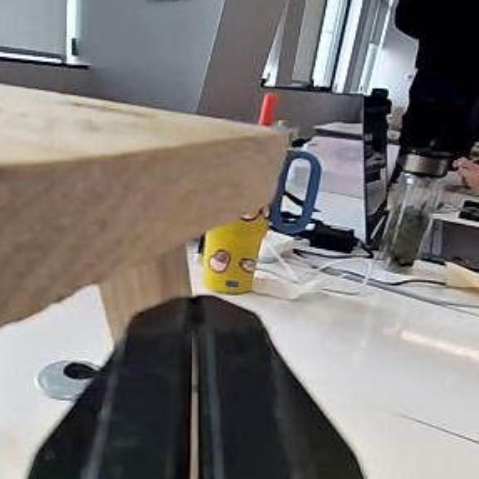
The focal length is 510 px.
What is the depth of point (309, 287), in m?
0.68
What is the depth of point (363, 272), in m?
0.77
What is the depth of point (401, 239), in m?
0.79
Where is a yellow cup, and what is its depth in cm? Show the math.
Pixel: (232, 244)
Edge pixels: (206, 245), (257, 252)
Size in the image = √((257 - 206)² + (252 - 245)²) = 51 px
Physical size ≈ 6.4 cm
Distance = focal length × physical size / size in the image = 510 × 6.4 / 51 = 64.0 cm
